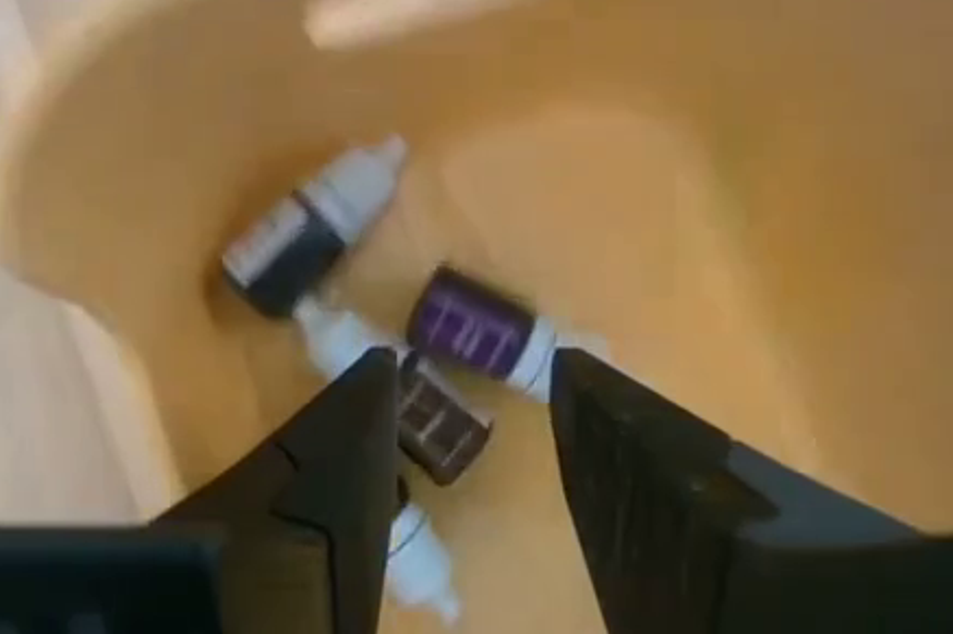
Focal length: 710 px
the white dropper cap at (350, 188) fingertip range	6.0 centimetres.
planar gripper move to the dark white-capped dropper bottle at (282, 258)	3.5 centimetres to the left, 0.6 centimetres up.
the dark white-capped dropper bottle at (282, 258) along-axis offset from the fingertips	4.5 centimetres.
